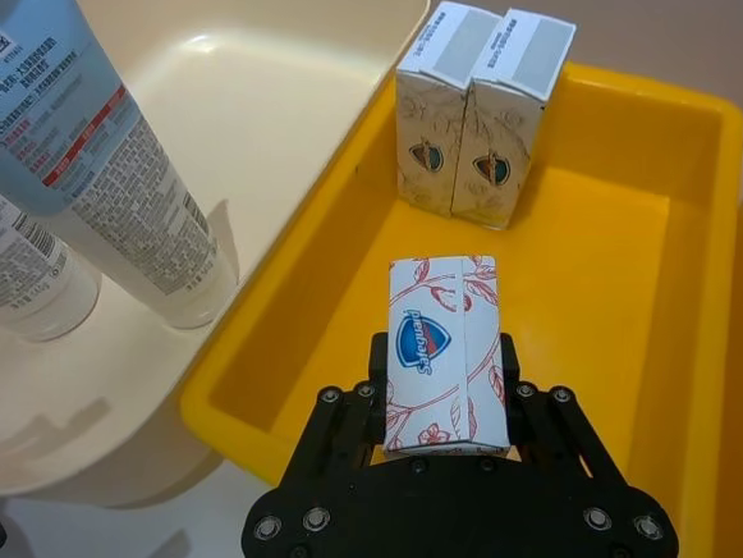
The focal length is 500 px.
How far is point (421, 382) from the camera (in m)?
0.14
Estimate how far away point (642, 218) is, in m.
0.30
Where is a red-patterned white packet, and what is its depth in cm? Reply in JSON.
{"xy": [444, 366], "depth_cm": 14.6}
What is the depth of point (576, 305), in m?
0.27
